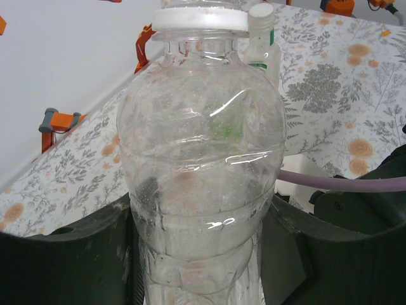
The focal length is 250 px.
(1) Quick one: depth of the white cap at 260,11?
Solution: about 14.8 inches
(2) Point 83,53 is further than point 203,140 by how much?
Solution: about 20.4 inches
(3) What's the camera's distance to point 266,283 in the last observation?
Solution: about 4.1 inches
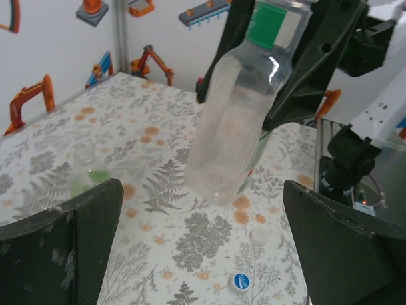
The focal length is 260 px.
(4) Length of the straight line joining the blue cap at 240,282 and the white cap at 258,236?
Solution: about 4.2 inches
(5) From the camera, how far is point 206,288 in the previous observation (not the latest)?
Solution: about 3.3 inches
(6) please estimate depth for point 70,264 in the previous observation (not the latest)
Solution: about 2.1 inches
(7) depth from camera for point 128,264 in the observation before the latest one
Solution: about 3.7 inches
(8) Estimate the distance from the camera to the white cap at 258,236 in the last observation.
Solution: about 19.2 inches
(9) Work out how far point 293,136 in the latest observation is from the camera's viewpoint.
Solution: about 29.9 inches
